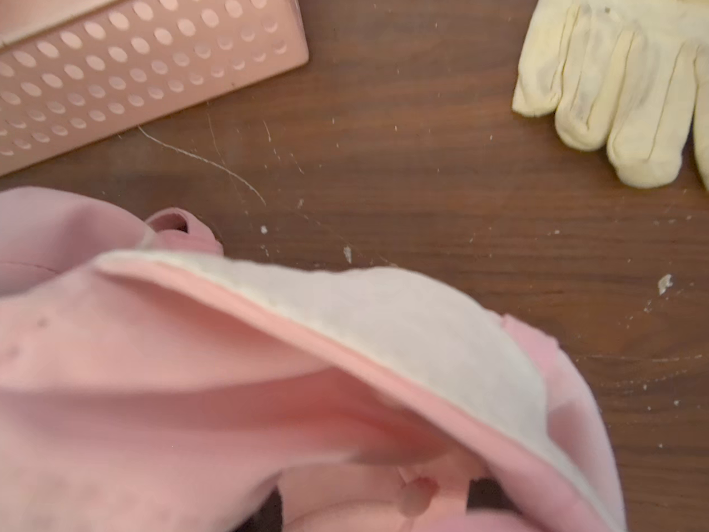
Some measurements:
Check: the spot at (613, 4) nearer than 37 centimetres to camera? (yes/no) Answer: yes
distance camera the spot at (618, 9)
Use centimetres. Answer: 23.6 centimetres
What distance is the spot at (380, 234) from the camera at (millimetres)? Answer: 229 millimetres
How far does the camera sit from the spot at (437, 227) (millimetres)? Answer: 224 millimetres
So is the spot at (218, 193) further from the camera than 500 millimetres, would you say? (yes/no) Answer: no
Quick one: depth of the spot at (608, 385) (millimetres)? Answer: 181 millimetres
